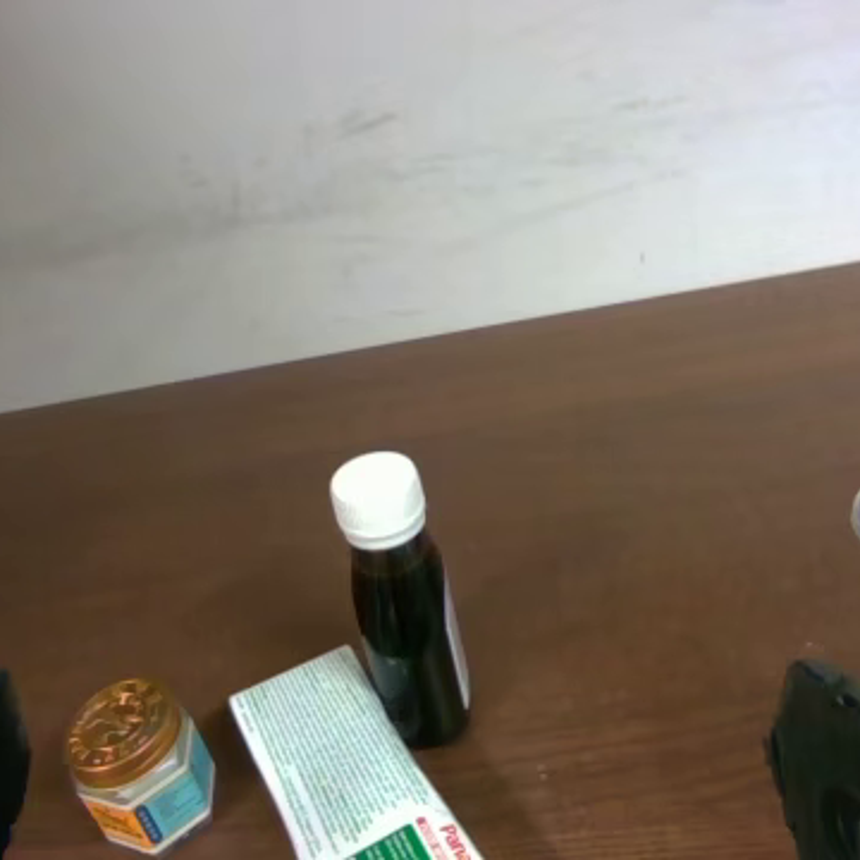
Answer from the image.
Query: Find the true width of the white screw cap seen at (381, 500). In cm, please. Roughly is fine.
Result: ~3 cm.
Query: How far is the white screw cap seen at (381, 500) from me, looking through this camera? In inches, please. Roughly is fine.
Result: ~10 in.
